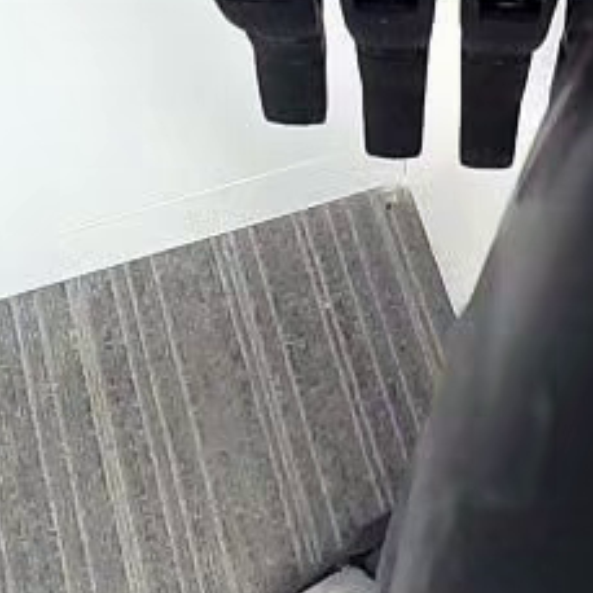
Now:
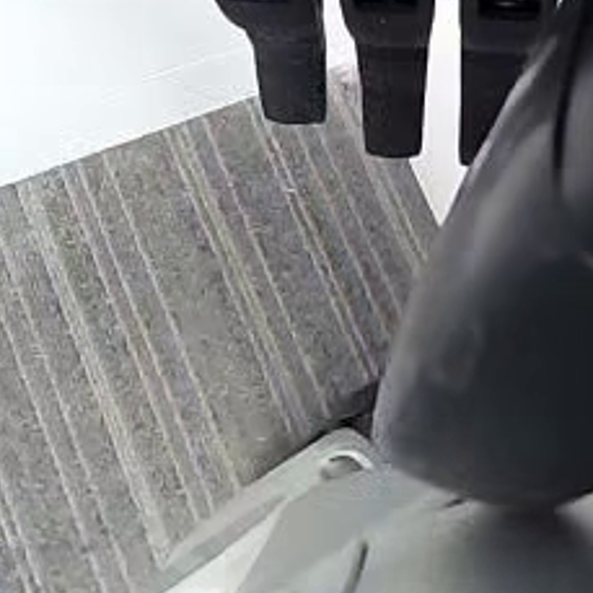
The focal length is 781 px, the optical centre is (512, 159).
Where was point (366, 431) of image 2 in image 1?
[374, 572]
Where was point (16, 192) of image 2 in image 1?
[65, 290]
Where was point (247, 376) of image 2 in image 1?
[262, 495]
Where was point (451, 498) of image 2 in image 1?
out of view
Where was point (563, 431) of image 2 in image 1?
on the gripper
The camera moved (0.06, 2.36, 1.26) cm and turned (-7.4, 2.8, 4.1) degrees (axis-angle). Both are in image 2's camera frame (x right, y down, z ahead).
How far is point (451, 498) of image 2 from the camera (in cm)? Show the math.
Match in image 1: out of view, so can't triangulate
Depth by eye ≈ 8.6 cm
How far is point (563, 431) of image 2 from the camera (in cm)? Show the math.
Match in image 1: it moves with the camera, so can't triangulate
Depth by eye ≈ 6.5 cm
